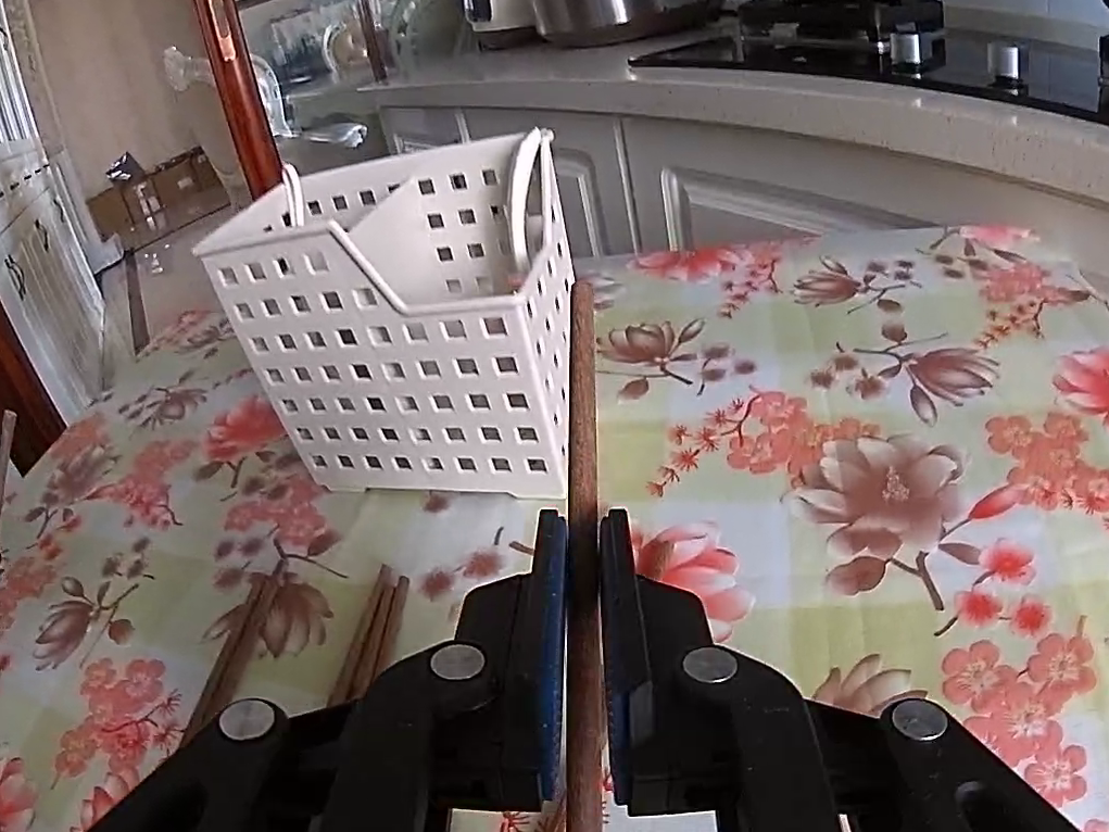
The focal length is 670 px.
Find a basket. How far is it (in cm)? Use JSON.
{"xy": [400, 349], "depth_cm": 26.8}
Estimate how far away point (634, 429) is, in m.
0.341
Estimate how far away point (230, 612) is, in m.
0.276
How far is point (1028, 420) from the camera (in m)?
0.283
